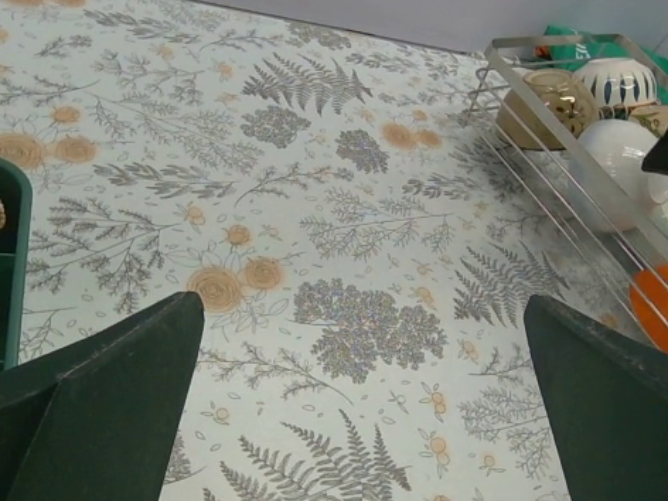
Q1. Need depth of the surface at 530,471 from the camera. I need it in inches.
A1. 16.2in

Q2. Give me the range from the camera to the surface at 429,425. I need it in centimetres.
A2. 40.7cm

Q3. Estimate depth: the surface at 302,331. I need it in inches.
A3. 16.4in

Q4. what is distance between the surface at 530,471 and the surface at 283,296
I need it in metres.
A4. 0.229m

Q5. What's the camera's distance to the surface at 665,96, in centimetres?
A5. 74.0cm

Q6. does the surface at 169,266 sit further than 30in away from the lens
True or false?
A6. False

